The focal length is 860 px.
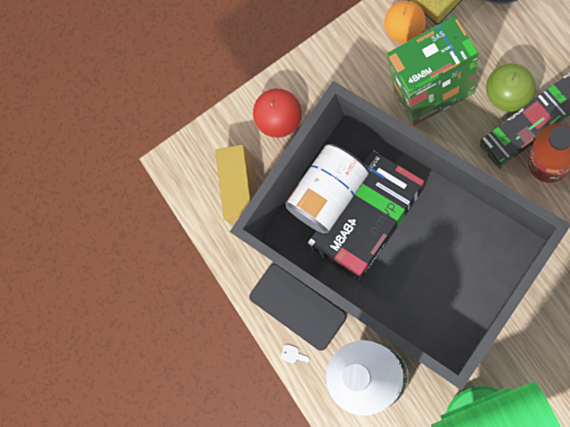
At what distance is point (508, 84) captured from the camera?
122.6 centimetres

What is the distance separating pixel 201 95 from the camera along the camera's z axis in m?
2.070

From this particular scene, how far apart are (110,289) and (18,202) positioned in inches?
13.04

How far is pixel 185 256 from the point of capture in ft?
6.576

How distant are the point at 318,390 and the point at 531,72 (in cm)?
55.7

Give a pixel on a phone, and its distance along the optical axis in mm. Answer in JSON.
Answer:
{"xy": [297, 307], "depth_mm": 1281}

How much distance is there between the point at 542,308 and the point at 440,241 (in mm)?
172

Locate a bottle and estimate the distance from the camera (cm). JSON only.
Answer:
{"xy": [550, 154], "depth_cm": 114.8}

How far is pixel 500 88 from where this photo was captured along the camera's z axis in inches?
48.50

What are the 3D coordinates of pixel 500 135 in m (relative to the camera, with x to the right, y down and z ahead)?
(0.313, -0.113, 1.243)

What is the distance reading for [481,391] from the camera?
118.6 centimetres

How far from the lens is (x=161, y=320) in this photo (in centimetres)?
198.7

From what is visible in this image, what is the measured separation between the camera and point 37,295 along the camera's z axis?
80.88 inches

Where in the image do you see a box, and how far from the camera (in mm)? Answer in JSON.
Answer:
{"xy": [434, 70], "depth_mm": 1140}

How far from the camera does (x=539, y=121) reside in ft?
4.057

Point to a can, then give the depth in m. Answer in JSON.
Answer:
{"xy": [327, 188], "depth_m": 1.192}

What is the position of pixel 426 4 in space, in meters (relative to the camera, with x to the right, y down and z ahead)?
(0.214, -0.318, 1.301)

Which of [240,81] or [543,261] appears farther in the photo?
[240,81]

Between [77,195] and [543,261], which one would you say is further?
[77,195]

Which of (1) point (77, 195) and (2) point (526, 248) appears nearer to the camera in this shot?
(2) point (526, 248)

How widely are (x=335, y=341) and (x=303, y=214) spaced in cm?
20.9
